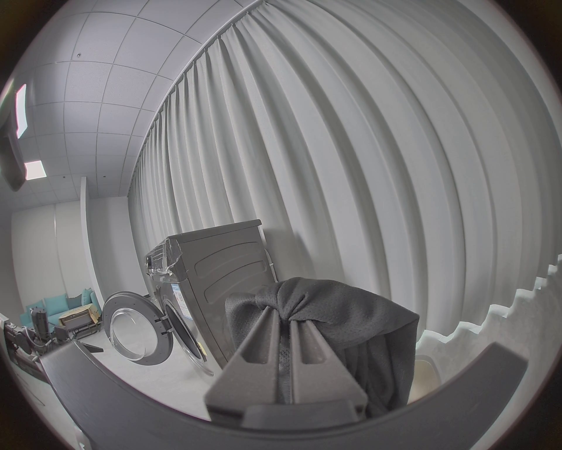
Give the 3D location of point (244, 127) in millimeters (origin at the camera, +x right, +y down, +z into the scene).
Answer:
(-223, -584, 807)

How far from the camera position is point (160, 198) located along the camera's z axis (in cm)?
156.0

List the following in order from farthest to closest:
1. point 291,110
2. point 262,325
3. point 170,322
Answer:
point 291,110 > point 170,322 > point 262,325

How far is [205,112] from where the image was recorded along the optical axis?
1024mm

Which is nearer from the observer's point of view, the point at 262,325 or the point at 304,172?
the point at 262,325

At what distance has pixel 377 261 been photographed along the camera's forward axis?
58.3 centimetres

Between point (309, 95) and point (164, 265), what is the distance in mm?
897

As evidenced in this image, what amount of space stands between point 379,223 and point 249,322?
67.8 cm

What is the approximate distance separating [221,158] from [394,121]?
97.7cm

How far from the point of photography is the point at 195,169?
44.40 inches

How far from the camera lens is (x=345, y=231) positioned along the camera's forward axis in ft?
2.168

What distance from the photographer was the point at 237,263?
1.728 feet

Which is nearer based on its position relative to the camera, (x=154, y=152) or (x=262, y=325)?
(x=262, y=325)

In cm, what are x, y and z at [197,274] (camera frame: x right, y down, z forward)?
(-24.3, 14.5, 39.4)

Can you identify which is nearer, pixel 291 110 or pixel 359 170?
pixel 359 170

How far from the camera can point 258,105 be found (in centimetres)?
76.5

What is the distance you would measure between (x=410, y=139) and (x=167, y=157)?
2.126 metres

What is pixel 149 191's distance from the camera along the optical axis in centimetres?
183.4

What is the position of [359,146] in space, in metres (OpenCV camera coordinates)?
(0.336, -0.333, 0.566)

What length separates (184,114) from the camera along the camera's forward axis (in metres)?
1.142

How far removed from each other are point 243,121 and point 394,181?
87.2 cm

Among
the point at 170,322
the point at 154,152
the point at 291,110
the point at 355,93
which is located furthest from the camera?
the point at 154,152

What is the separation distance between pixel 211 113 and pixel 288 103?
61.1 cm
